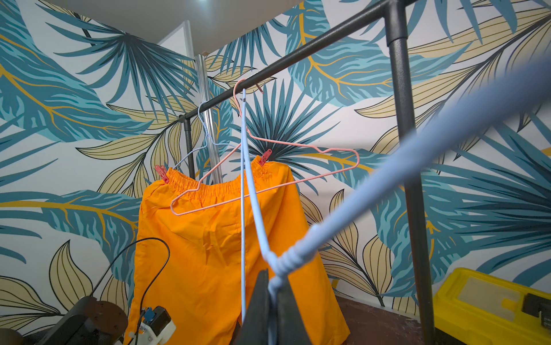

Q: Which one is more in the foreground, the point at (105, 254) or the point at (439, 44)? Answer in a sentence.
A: When the point at (105, 254) and the point at (439, 44) are compared by distance to the camera, the closer is the point at (439, 44).
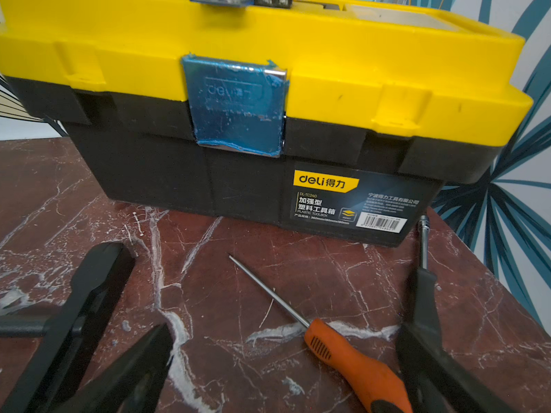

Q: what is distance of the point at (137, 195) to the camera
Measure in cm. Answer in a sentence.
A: In this image, the depth of the point at (137, 195) is roughly 25.4 centimetres.
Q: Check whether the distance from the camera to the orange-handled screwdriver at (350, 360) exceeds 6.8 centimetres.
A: yes
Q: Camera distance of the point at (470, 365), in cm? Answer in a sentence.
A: Looking through the camera, the point at (470, 365) is about 17.7 centimetres away.
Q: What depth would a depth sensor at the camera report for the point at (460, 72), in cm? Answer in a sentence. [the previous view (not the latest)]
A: Relative to the camera, the point at (460, 72) sits at a depth of 46.8 centimetres.
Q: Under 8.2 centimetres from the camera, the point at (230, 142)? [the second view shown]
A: no
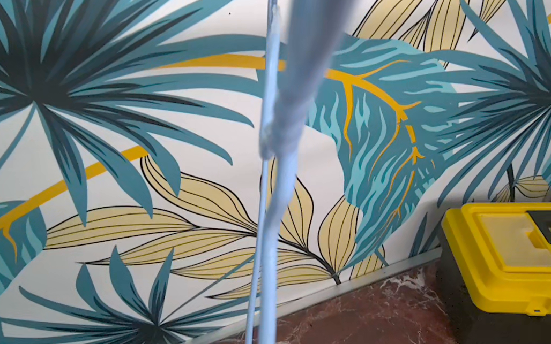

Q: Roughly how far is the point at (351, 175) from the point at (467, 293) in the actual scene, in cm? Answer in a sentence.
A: The actual distance between the point at (351, 175) and the point at (467, 293) is close to 23.3 centimetres.
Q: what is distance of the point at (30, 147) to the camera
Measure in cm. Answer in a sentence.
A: The range from the camera to the point at (30, 147) is 37.9 centimetres.
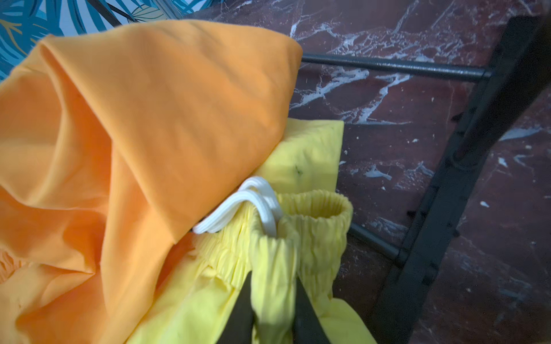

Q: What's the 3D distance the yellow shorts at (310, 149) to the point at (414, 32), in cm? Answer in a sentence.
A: The direct distance between the yellow shorts at (310, 149) and the point at (414, 32) works out to 25.3 centimetres.
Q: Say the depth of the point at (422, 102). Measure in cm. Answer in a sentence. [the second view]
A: In camera coordinates, the point at (422, 102) has a depth of 13.7 centimetres.
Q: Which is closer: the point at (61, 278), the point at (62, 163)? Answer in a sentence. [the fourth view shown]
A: Of the point at (61, 278) and the point at (62, 163), the shallower in depth is the point at (62, 163).
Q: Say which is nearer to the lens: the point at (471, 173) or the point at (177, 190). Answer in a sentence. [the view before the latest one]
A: Comparing the point at (471, 173) with the point at (177, 190), the nearer to the camera is the point at (177, 190).
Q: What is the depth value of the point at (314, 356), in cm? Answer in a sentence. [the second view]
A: The camera sees the point at (314, 356) at a depth of 17.7 centimetres.
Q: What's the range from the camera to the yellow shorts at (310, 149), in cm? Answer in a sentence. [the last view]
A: Seen from the camera, the yellow shorts at (310, 149) lies at a depth of 13.5 centimetres.
